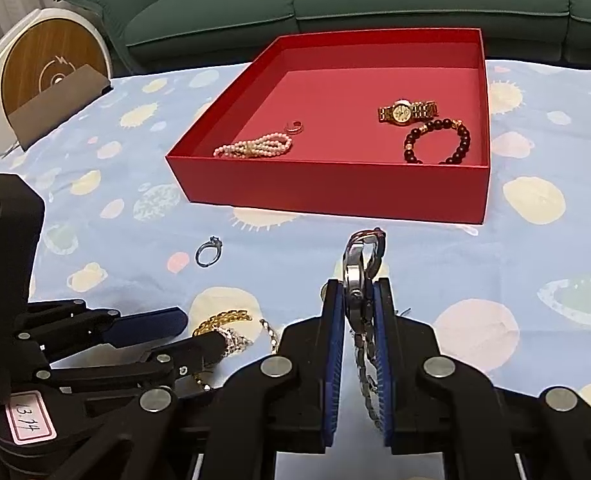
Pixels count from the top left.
Query: Next: the spot at pixel (525, 288) or the spot at pixel (584, 446), which is closer to the camera?
A: the spot at pixel (525, 288)
B: the spot at pixel (584, 446)
Result: B
Query: Estimate the distance that separates the spot at pixel (584, 446) and the spot at pixel (384, 124).
A: 26.5 inches
B: 6.3 inches
C: 12.9 inches
Result: C
Query: What depth would a depth sensor at the camera report for the spot at pixel (136, 80)?
A: 24.3 inches
B: 6.6 inches
C: 12.7 inches
D: 3.4 inches
Result: A
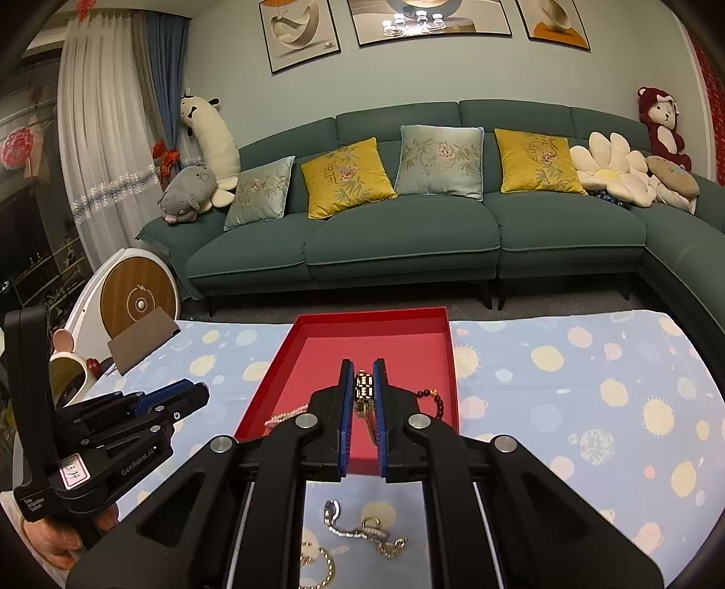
Query: Next: the spot at pixel (147, 298) or the spot at pixel (306, 58), which is closer to the camera?
A: the spot at pixel (147, 298)
B: the spot at pixel (306, 58)
Result: A
Query: Estimate the distance that separates the spot at pixel (410, 186) and the spot at pixel (377, 485).
A: 150.6 inches
B: 48.0 inches
C: 85.0 inches
D: 266.9 inches
Result: B
Query: What depth would a depth sensor at the camera report for the spot at pixel (227, 92)?
A: 182.3 inches
B: 84.0 inches
C: 57.1 inches
D: 123.8 inches
Result: C
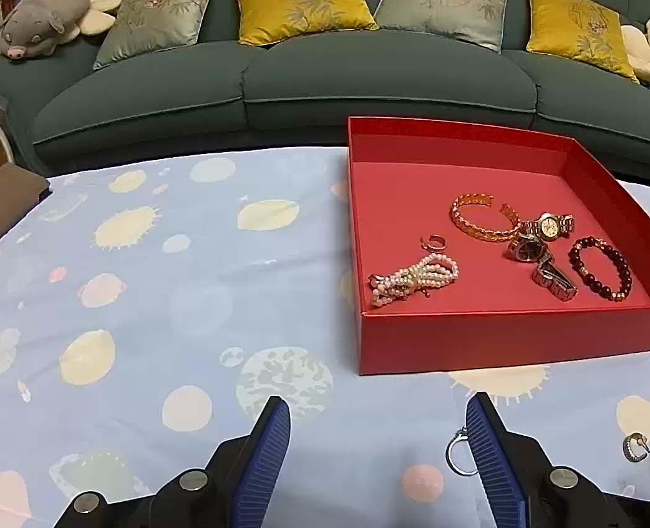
Query: Next: the spot at pixel (135, 308) or the spot at pixel (418, 505), which is closer to the camera?
A: the spot at pixel (418, 505)
B: the spot at pixel (135, 308)
Result: A
Query: Estimate the distance that separates the spot at pixel (264, 391) and the spot at pixel (418, 505).
A: 8.1 inches
B: 17.2 inches
C: 3.8 inches
Result: C
Query: What depth would a depth sensor at the camera report for the spot at pixel (86, 485)?
A: 5.9 inches
B: 10.6 inches
C: 3.3 inches
D: 1.8 inches
Result: A
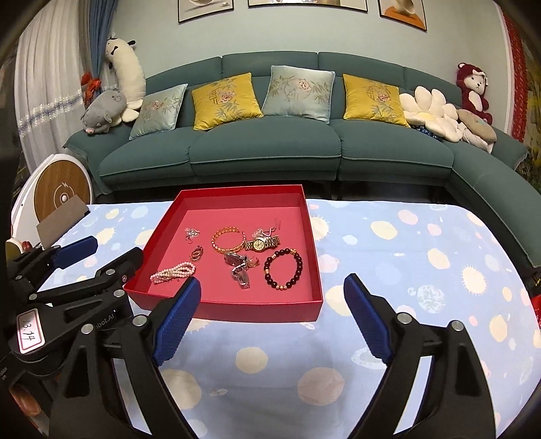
Query: Next: the spot at pixel (140, 297) or the spot at pixel (321, 113), which is closer to the camera?
A: the spot at pixel (321, 113)
B: the spot at pixel (140, 297)
Result: B
Query: Estimate the distance that separates the spot at pixel (200, 247) and the spot at pixel (433, 297).
A: 60.2 inches
B: 37.4 inches
C: 23.2 inches
D: 14.4 inches
Result: D
Query: What depth would a depth sensor at the camera report for the spot at pixel (200, 247)?
A: 12.6 inches
B: 6.3 inches
Result: A
